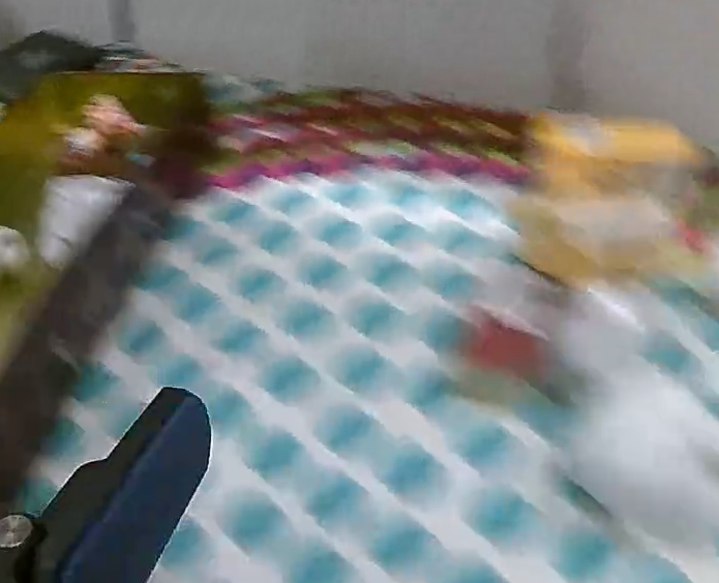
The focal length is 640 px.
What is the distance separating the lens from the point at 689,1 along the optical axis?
1.129 ft

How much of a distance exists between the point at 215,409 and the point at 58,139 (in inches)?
11.74

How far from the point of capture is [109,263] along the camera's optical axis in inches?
12.39

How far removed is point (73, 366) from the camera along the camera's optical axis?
292 millimetres

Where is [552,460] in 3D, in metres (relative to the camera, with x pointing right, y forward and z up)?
(0.077, 0.249, -0.072)

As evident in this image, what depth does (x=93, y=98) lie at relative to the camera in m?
0.441

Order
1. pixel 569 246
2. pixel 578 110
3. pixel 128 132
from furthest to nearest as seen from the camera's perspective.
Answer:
1. pixel 578 110
2. pixel 128 132
3. pixel 569 246

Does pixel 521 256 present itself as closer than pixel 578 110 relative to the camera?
Yes

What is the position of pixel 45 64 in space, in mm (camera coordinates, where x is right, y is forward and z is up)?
(-306, 524, 200)

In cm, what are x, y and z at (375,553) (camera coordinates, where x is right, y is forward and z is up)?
(0.3, 22.9, -10.0)

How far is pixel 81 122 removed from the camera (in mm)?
459

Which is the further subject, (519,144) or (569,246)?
(519,144)

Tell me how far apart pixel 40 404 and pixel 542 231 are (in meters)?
0.246

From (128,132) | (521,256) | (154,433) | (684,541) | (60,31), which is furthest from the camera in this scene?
(60,31)

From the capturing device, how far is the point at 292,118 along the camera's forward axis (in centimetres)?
46.0

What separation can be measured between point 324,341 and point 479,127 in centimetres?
21.1

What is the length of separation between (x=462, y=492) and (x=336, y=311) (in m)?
0.115

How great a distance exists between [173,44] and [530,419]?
45.7cm

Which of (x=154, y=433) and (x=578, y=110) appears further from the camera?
(x=578, y=110)

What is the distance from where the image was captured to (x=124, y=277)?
333 mm

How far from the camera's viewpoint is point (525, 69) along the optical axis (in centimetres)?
42.8

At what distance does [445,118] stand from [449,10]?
0.079 meters

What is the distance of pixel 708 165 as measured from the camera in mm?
382
